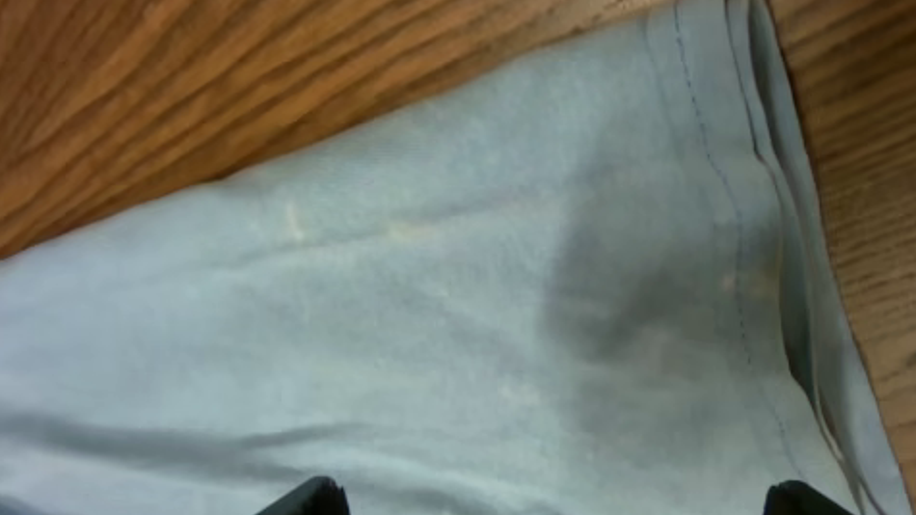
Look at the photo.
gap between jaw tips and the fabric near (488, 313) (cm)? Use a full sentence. Right now, the fabric near (488, 313) is 9.4 centimeters from the gripper tips.
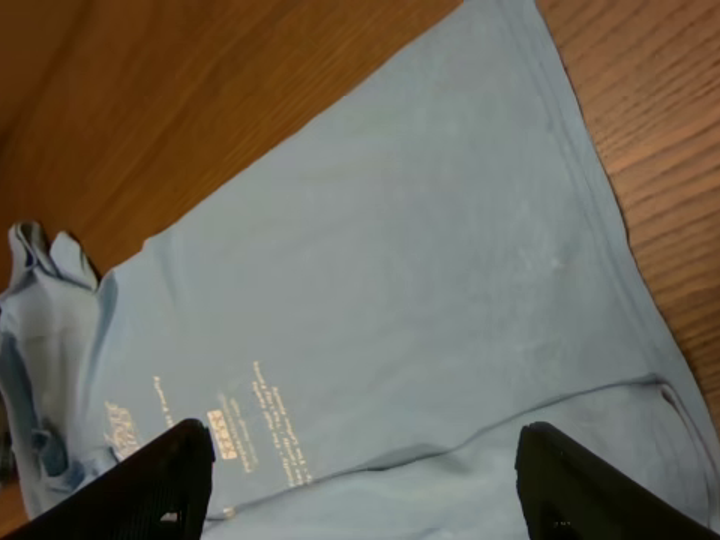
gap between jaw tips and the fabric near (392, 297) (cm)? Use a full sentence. Right now, the fabric near (392, 297) is 20.9 centimeters from the gripper tips.
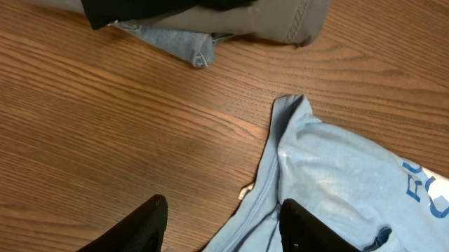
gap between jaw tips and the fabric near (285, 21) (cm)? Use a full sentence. Right now, the fabric near (285, 21) is 18.3 centimeters from the gripper tips.
